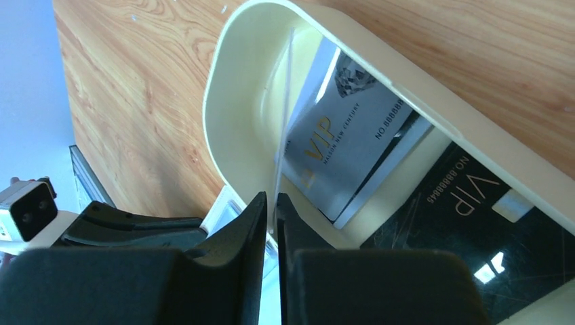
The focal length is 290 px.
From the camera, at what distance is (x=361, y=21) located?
13.3 centimetres

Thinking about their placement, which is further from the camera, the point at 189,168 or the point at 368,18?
the point at 189,168

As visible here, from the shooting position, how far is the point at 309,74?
149mm

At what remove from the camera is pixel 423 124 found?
117 millimetres

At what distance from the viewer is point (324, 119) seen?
0.146 metres

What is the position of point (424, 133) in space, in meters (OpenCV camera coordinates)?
(0.057, -0.011, 0.118)

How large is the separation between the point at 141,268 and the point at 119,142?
44.8 centimetres

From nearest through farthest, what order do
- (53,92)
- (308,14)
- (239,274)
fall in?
(239,274)
(308,14)
(53,92)

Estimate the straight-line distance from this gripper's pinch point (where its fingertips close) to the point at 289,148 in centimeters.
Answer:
3.3

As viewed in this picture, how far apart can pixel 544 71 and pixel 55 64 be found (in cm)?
67.6

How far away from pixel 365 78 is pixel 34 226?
31.5 centimetres

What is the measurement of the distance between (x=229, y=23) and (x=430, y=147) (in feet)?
0.328

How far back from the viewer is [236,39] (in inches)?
5.39

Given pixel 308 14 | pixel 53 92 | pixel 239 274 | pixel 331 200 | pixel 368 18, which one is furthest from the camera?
pixel 53 92

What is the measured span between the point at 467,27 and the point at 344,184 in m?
0.083

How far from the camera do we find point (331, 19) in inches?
4.12

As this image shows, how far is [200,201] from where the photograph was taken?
11.49 inches

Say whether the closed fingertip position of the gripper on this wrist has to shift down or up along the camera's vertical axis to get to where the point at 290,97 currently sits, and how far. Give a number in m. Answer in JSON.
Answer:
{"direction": "up", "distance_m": 0.055}

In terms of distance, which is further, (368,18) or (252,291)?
(368,18)

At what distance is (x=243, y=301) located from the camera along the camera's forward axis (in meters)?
0.080

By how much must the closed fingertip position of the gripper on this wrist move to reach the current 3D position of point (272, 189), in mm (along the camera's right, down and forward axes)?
(-1, -3, 18)

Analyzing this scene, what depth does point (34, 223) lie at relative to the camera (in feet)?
0.873

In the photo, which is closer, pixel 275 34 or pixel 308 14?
pixel 308 14

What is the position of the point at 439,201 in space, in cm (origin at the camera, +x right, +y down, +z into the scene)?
(6.3, 1.7, 11.9)

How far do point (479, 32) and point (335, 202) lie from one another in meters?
0.096

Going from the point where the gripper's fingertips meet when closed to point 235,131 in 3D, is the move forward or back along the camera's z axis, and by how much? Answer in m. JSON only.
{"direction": "forward", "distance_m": 0.022}

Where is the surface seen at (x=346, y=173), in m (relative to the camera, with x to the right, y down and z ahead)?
(0.031, 0.006, 0.147)
